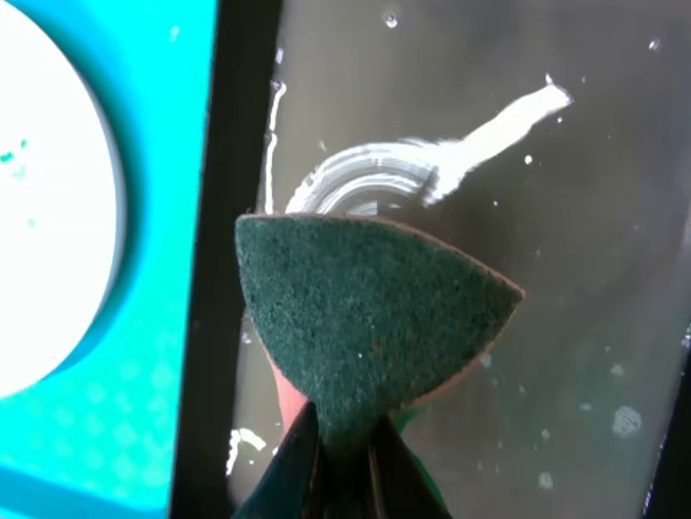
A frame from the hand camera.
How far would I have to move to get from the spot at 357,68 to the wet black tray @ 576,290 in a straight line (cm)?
12.0
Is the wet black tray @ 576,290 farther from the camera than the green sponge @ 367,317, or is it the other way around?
wet black tray
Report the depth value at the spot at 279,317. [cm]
9.2
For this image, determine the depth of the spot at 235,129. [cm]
17.3
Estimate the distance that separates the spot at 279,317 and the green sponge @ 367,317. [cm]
1.8
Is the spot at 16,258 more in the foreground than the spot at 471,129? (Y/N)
N
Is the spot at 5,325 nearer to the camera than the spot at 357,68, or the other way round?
spot at 357,68
